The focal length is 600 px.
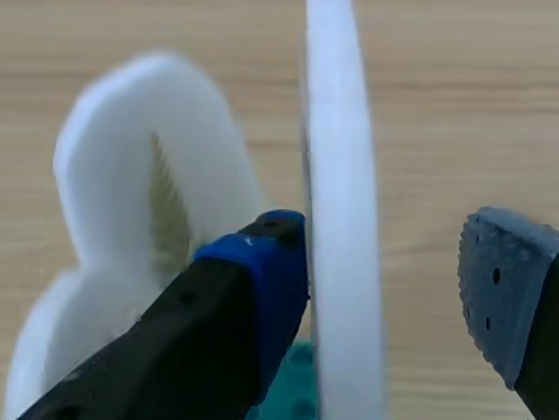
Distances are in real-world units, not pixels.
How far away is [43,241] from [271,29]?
0.504ft

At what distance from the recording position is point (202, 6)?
32.5 centimetres

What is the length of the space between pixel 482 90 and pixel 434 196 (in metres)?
0.070

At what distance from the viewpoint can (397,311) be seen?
20.1 cm

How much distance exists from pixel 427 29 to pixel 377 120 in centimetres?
7.4

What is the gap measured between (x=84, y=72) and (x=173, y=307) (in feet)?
0.747

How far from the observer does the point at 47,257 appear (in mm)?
230

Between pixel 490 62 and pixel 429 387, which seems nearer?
pixel 429 387

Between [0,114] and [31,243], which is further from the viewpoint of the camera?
[0,114]

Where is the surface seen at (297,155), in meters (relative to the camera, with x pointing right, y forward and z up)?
(0.008, 0.252, 0.023)

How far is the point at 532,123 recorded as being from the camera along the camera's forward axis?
0.251m

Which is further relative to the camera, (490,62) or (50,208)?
(490,62)

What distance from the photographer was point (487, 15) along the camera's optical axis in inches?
11.91

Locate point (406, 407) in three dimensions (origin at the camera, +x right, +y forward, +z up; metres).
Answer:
(0.039, 0.181, -0.061)

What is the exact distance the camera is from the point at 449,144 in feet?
0.814

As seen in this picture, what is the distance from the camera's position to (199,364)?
0.315 feet

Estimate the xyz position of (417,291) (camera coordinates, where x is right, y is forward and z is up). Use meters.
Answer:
(0.048, 0.205, -0.029)

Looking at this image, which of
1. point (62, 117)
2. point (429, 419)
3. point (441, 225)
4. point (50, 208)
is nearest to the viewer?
point (429, 419)

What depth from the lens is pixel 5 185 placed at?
25.5 cm

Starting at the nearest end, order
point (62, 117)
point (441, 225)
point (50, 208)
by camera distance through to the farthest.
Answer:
point (441, 225) < point (50, 208) < point (62, 117)

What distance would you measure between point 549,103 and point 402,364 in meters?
0.145

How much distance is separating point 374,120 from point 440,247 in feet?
0.233

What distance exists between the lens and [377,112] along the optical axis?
0.862 ft
